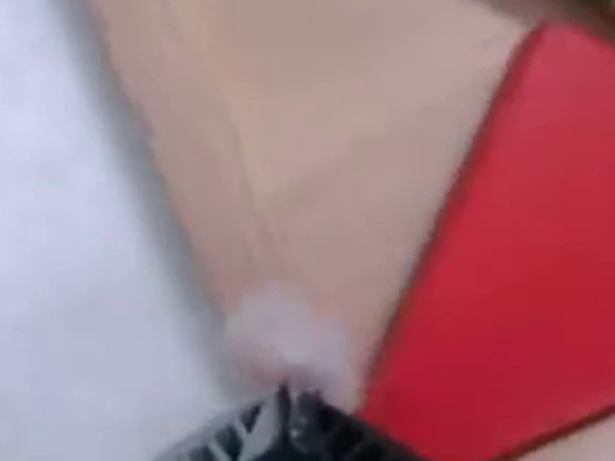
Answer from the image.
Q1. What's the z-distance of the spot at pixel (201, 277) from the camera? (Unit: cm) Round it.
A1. ~14cm

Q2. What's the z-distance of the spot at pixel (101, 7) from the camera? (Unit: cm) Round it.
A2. ~13cm

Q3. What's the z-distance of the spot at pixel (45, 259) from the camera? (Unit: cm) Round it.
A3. ~13cm

